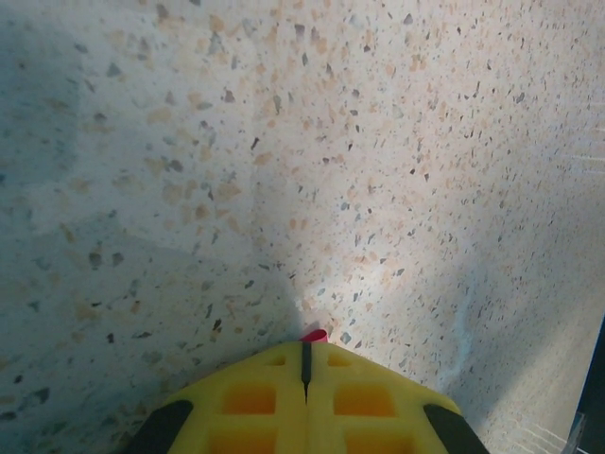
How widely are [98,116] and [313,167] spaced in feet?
0.145

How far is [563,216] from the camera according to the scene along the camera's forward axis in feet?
0.761

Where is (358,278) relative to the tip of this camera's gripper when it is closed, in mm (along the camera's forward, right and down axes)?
(12, 15, -19)

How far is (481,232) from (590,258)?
9.53 inches

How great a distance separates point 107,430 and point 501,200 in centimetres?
16.1

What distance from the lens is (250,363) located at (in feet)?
0.255

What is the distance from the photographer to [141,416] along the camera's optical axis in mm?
70

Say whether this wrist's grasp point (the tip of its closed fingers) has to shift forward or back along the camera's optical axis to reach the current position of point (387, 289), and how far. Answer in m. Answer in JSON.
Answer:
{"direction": "forward", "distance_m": 0.023}

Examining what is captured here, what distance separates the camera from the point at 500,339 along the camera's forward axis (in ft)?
0.671

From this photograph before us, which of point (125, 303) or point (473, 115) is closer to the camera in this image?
point (125, 303)

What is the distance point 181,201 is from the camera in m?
0.065

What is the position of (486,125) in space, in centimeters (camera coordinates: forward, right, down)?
(13.4, 6.7, -3.7)

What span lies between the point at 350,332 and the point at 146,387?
0.192ft

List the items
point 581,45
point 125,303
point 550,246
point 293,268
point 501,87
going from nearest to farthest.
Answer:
point 125,303 → point 293,268 → point 501,87 → point 581,45 → point 550,246

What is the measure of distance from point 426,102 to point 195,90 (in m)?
0.071

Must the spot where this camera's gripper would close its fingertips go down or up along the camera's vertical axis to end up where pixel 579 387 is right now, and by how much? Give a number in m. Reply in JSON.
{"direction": "down", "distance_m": 0.168}

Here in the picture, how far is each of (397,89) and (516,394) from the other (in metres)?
0.258

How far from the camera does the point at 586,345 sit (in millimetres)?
422

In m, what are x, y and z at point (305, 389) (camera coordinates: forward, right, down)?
(0.068, 0.001, 0.030)

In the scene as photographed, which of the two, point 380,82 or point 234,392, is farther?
point 380,82

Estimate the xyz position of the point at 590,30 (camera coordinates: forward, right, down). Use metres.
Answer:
(0.183, 0.144, -0.098)

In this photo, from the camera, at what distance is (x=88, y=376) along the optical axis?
0.062 m

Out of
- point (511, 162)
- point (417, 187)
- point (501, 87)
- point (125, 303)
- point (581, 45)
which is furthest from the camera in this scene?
point (581, 45)

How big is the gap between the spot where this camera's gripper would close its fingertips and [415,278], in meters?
0.052

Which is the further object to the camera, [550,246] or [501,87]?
[550,246]

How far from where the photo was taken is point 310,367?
0.248ft

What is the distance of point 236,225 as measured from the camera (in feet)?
0.243
